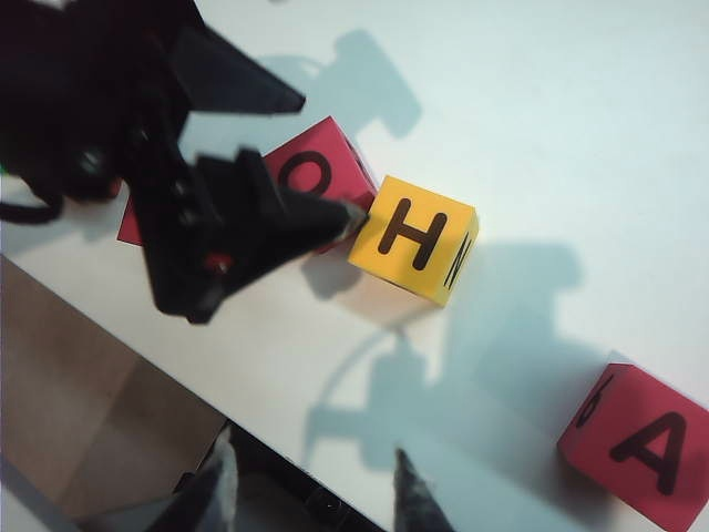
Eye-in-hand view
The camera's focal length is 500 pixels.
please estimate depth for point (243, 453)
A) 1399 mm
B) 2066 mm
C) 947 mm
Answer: C)
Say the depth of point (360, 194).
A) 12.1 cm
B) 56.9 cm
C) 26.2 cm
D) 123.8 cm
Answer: C)
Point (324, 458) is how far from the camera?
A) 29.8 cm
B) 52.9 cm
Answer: A)
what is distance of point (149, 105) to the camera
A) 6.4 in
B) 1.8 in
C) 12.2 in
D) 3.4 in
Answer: A)
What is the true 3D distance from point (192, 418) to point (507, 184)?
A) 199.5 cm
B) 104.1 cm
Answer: B)
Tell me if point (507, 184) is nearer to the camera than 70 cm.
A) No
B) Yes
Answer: B)
